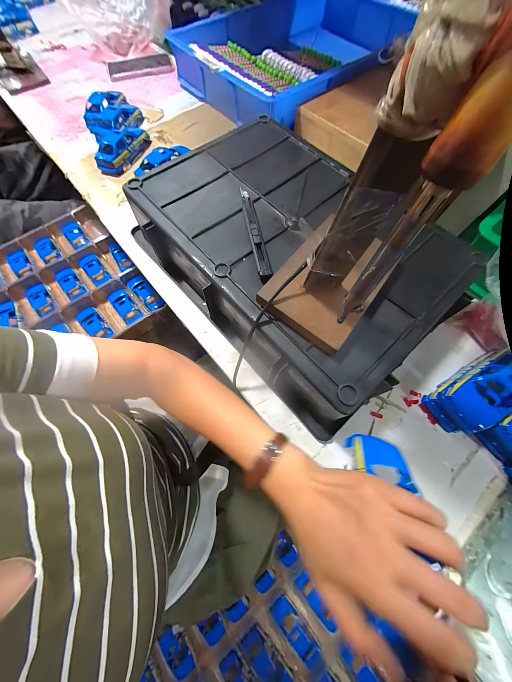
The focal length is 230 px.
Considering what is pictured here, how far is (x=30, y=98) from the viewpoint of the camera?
0.576m

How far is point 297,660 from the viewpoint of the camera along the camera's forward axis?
0.511 metres

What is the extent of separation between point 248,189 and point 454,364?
0.381m

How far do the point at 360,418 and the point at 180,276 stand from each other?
0.333m

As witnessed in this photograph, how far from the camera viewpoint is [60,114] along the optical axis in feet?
1.828

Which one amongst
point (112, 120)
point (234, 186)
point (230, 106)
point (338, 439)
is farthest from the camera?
point (230, 106)

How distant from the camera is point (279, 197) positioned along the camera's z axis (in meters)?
0.322

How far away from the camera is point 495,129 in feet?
0.239

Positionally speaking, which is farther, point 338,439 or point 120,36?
point 120,36

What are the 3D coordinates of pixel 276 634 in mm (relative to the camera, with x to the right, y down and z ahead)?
(48, 679, 529)

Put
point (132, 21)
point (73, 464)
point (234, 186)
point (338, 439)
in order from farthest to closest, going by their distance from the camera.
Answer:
point (132, 21) → point (234, 186) → point (338, 439) → point (73, 464)

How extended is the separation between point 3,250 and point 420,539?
3.413 feet

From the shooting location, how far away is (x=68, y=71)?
2.059 ft

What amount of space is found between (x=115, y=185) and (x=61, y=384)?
0.450 metres

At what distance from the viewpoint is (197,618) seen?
1.147 feet

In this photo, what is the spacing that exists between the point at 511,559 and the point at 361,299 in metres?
0.346

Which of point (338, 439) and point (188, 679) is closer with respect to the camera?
point (338, 439)

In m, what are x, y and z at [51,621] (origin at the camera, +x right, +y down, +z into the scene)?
(-0.118, 0.161, 0.132)

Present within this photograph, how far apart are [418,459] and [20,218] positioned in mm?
1136

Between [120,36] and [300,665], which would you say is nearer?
[300,665]

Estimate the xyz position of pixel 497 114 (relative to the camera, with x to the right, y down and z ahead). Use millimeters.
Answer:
(75, -70, 71)

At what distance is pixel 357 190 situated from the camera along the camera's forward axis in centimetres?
14.2

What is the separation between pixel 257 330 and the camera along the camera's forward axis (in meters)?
0.249
